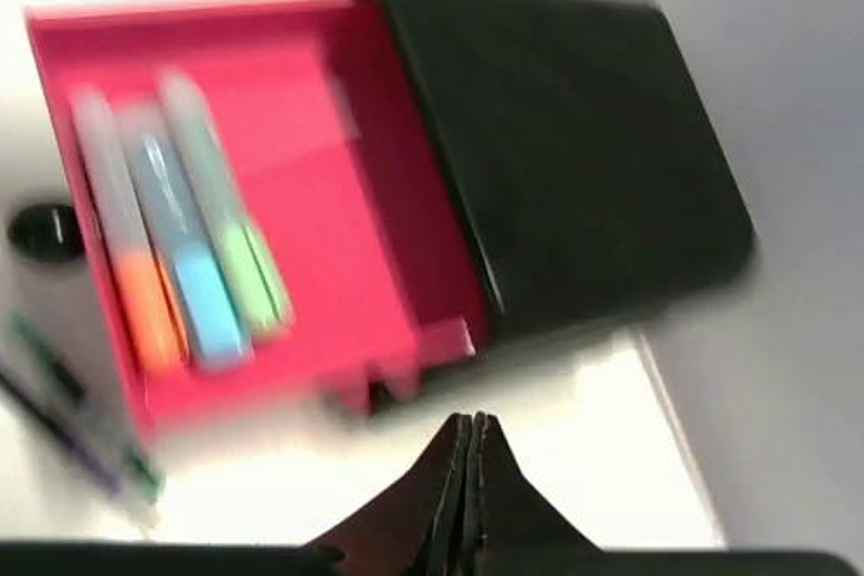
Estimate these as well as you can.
> How far across, left or right, is the green marker near (x=248, y=268) from the jaws?
9.9 centimeters to the left
> Estimate depth: the green marker near (x=248, y=268).
28.1 centimeters
